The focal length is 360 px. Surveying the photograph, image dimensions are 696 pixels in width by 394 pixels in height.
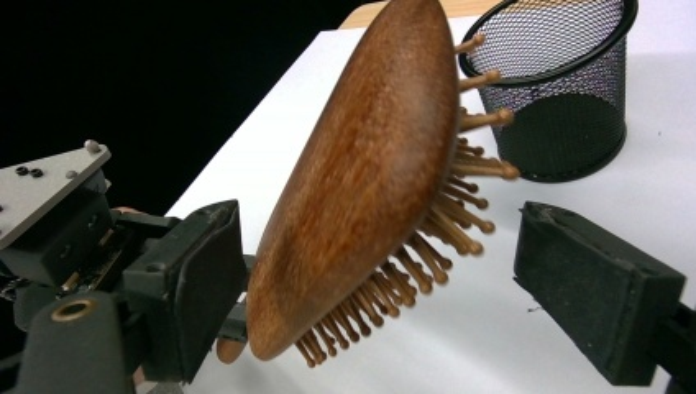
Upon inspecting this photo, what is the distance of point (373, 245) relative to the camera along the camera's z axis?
0.267 feet

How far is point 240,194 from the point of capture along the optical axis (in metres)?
0.45

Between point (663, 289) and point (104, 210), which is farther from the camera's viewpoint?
point (104, 210)

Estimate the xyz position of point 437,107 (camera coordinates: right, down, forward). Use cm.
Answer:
(2.0, -2.0, 7.9)

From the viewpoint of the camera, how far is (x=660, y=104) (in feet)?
0.79

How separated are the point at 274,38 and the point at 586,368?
1463mm

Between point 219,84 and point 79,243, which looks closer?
point 79,243

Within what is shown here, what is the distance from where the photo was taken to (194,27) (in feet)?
3.80

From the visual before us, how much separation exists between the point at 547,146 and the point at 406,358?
0.17m

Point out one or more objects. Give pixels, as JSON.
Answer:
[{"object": "wooden bristles", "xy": [444, 222]}]

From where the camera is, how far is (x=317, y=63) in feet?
1.81

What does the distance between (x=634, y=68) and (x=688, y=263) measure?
0.16 m

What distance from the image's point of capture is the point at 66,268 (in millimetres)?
173

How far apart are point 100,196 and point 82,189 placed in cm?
1.1

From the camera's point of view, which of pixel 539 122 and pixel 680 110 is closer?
pixel 539 122

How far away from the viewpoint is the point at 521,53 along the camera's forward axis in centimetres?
24.4

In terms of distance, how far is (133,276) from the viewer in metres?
0.06

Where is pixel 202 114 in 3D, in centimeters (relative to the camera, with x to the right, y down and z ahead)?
(-51.1, -29.0, 125.6)
